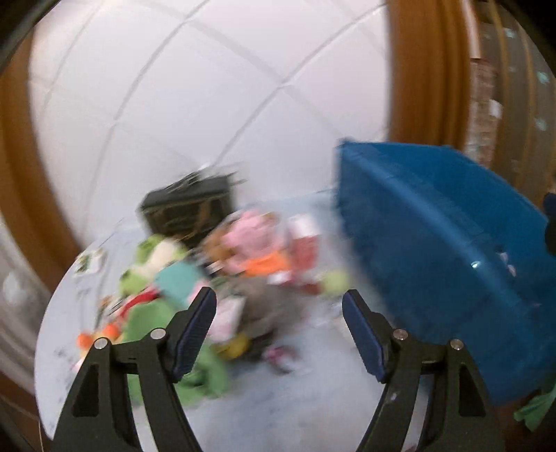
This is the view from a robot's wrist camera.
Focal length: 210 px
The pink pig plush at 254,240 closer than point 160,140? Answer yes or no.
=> Yes
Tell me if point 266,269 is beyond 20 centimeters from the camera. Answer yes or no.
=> Yes
